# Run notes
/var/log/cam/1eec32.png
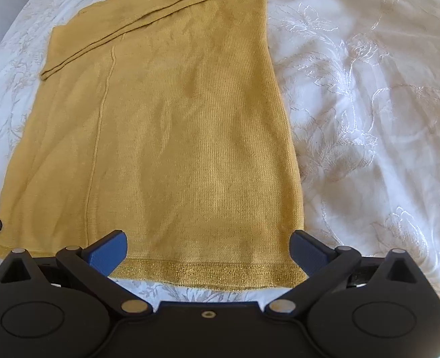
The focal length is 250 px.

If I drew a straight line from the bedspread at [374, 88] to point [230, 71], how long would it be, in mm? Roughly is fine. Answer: 129 mm
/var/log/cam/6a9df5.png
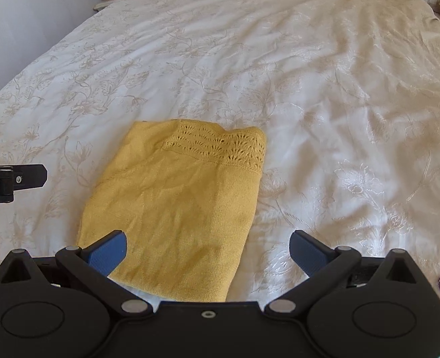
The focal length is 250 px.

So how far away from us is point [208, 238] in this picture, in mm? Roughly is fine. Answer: 257 mm
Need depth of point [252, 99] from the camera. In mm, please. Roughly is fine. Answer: 414 mm
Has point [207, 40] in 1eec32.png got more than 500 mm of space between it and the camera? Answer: no
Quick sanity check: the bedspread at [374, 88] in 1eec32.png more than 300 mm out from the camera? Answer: no
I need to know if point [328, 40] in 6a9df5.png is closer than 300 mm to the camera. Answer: no
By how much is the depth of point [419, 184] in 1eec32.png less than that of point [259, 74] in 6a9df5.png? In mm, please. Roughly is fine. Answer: 315 mm
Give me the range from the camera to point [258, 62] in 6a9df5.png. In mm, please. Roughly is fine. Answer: 474 mm
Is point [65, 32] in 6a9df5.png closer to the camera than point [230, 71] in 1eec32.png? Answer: no
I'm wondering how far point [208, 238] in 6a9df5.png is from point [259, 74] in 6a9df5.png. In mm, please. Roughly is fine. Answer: 340 mm
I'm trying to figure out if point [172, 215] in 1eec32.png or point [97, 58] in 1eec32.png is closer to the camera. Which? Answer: point [172, 215] in 1eec32.png
